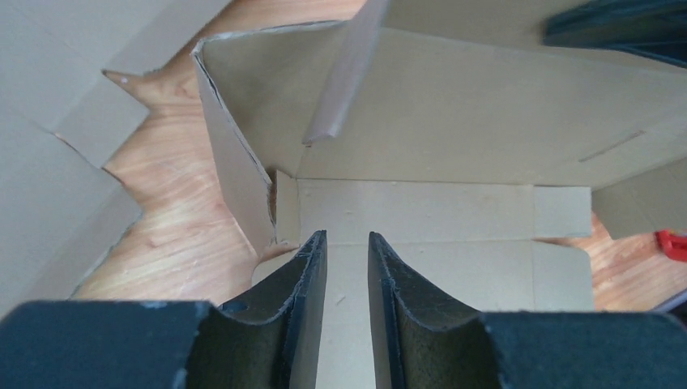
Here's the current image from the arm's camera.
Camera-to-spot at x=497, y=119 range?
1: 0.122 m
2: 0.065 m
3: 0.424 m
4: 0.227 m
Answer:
4
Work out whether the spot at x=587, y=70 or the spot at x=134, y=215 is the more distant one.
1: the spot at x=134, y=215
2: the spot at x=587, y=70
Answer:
1
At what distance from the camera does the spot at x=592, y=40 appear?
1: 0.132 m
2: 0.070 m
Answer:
1
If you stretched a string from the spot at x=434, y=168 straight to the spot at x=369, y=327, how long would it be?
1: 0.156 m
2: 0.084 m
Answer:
1
